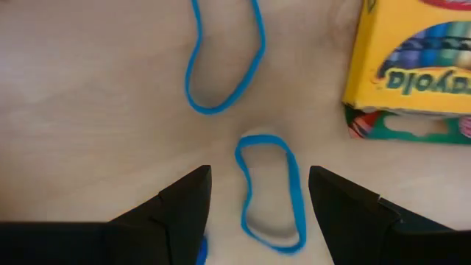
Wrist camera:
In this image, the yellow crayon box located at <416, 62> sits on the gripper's right.
